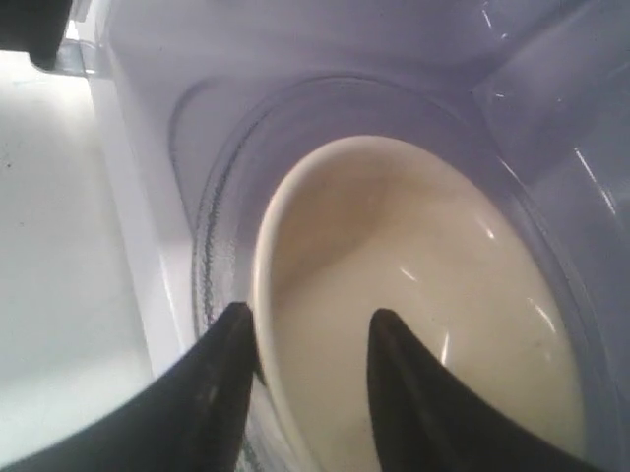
camera depth of the spot at column 115, row 127 = 0.19 metres
proximity winner the spot at column 76, row 73 vs the spot at column 436, row 389 = the spot at column 436, row 389
the spot at column 185, row 380 camera range = 0.08 metres
the spot at column 193, row 50 range from camera = 0.22 metres
distance from camera to the spot at column 438, row 452 = 0.06 metres
sensor-to-spot at column 31, row 199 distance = 0.20 metres
